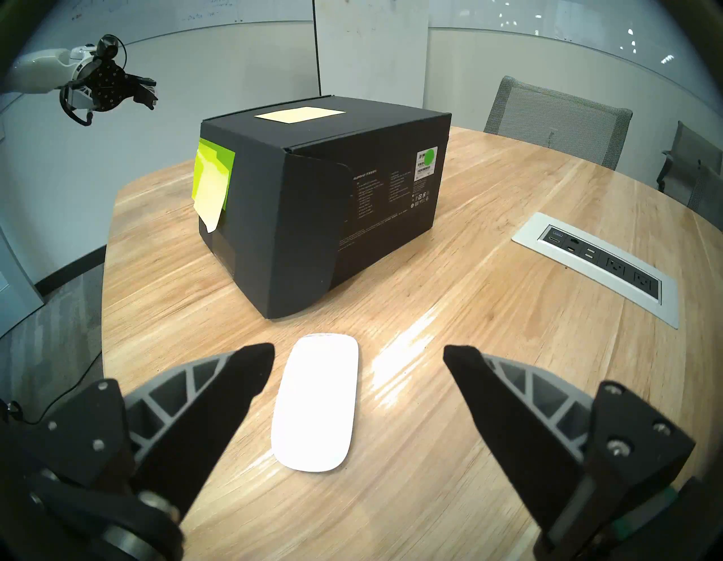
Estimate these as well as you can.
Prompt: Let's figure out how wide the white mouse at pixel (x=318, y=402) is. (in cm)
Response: 5.9 centimetres.

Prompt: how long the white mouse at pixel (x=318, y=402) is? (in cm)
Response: 10.9 centimetres.

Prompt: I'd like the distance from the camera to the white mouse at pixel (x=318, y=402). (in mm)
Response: 193 millimetres.

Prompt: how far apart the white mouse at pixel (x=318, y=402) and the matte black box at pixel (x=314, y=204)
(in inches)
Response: 5.9 inches.

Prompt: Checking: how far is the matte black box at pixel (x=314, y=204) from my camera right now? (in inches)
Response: 8.5 inches.

